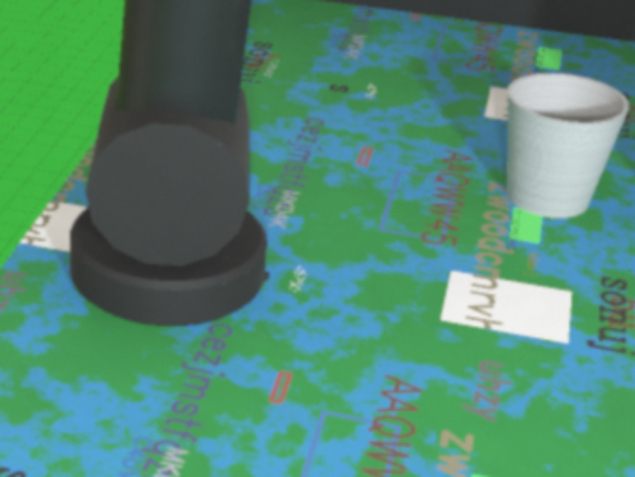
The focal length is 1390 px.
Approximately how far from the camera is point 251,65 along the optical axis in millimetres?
1258

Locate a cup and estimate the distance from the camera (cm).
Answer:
(558, 149), 102.4 cm

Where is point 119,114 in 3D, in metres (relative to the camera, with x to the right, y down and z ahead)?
(-0.123, -0.078, 0.860)

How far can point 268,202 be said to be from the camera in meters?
1.04

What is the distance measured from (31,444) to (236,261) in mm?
195

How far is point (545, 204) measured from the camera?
105.6 centimetres

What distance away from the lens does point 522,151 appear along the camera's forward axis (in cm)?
104.1

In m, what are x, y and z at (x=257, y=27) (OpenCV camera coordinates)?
(-0.058, -0.202, 1.334)

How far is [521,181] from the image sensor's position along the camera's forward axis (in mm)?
1057

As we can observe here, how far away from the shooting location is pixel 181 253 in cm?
87.5

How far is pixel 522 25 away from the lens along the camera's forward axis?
1.38 metres

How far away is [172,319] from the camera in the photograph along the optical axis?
0.89 meters
